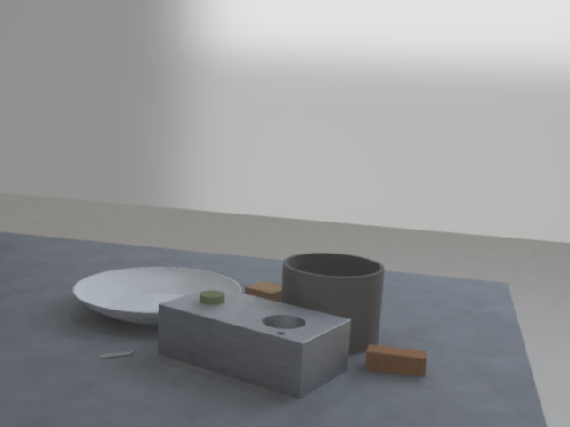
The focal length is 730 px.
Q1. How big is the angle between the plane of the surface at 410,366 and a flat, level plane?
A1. 90 deg.

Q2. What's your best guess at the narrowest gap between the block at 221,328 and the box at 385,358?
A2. 0.9 inches.

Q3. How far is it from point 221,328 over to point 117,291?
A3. 13.7 inches.

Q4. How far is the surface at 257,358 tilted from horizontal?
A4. 90 deg.

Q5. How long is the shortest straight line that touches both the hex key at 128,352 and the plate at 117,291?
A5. 2.5 inches.

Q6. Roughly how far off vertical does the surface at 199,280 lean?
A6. 55 deg.

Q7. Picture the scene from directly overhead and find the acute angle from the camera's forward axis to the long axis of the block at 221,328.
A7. 57 deg.

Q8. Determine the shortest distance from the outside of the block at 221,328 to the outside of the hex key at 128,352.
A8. 1.1 inches.

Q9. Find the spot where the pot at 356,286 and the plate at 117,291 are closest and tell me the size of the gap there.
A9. 3.0 inches.

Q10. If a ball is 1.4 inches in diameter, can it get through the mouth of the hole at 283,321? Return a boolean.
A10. True

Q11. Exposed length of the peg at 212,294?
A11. 0.4 inches.

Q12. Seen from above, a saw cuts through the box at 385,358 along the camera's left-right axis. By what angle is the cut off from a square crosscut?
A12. 79 deg.

